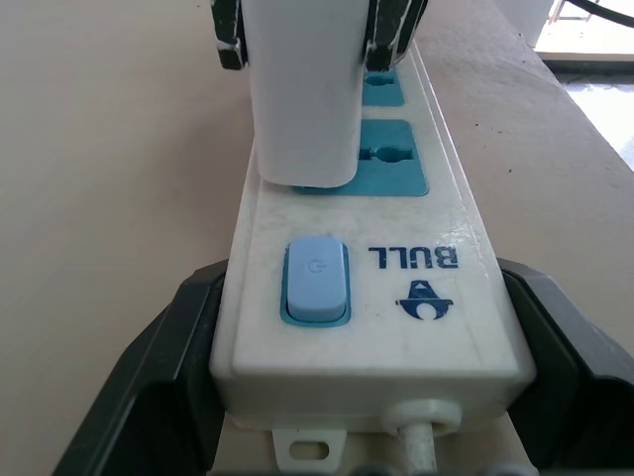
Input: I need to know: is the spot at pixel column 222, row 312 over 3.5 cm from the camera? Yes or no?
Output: yes
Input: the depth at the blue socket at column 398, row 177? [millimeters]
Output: 97 mm
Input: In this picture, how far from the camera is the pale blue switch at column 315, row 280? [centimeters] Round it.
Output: 7 cm
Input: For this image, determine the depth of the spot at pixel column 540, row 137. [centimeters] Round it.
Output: 17 cm
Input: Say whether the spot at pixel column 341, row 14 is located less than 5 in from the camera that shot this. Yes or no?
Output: yes
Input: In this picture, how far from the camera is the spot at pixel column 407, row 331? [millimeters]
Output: 72 mm
